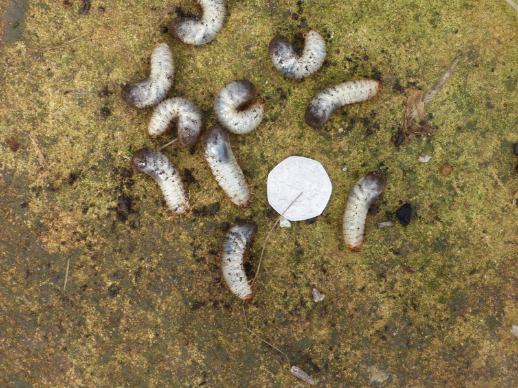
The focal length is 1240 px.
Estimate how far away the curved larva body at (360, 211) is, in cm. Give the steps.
Endpoints: (376, 171), (346, 244)
Actual size ≈ 3.3 cm
Apparent size = √((376 - 346)² + (244 - 171)²) = 79 px
Depth = focal length × actual size / apparent size = 1240 × 3.3 / 79 = 51.8 cm
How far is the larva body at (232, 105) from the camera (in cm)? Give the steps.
Endpoints: (238, 79), (238, 134)
Actual size ≈ 2.3 cm
Apparent size = 134 - 79 = 55 px
Depth = focal length × actual size / apparent size = 1240 × 2.3 / 55 = 51.9 cm
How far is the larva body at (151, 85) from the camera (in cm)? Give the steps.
Endpoints: (170, 48), (126, 103)
Actual size ≈ 2.9 cm
Apparent size = √((170 - 126)² + (103 - 48)²) = 70 px
Depth = focal length × actual size / apparent size = 1240 × 2.9 / 70 = 51.4 cm
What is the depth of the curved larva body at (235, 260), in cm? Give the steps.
Endpoints: (243, 221), (239, 298)
Actual size ≈ 3.1 cm
Apparent size = √((243 - 239)² + (298 - 221)²) = 77 px
Depth = focal length × actual size / apparent size = 1240 × 3.1 / 77 = 49.9 cm
